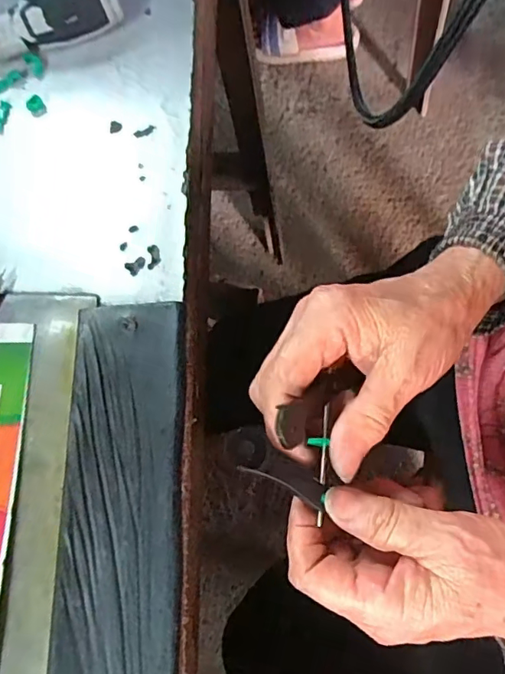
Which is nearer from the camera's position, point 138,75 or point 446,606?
point 446,606

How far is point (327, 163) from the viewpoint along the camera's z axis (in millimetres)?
1109

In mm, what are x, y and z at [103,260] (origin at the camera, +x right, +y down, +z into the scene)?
(-71, -32, 275)

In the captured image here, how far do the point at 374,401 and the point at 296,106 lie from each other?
109.7 centimetres

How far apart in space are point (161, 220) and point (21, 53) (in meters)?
0.132

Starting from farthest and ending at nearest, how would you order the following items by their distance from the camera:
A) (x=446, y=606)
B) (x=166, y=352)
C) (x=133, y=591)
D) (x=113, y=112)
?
1. (x=113, y=112)
2. (x=166, y=352)
3. (x=133, y=591)
4. (x=446, y=606)

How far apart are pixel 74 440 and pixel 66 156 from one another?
162mm

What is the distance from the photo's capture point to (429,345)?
220mm

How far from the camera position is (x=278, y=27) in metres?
1.180

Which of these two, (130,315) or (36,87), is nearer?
(130,315)

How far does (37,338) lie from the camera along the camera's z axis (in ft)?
0.853

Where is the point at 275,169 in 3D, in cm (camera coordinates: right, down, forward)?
(6.1, -32.3, 112.1)

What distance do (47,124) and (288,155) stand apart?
87.2 centimetres

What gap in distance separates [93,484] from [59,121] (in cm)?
20.5

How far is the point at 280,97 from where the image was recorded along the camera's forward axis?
1.201m

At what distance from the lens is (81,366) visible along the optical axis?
23.7 centimetres

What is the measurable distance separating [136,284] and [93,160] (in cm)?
8.0

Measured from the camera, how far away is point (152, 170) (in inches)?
11.50

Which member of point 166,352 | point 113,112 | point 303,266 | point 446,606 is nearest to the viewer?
point 446,606

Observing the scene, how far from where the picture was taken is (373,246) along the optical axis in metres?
1.004

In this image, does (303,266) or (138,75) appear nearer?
(138,75)

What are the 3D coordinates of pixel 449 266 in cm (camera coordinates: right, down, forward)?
(9.9, -3.1, 24.7)

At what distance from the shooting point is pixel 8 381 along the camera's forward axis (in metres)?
0.253
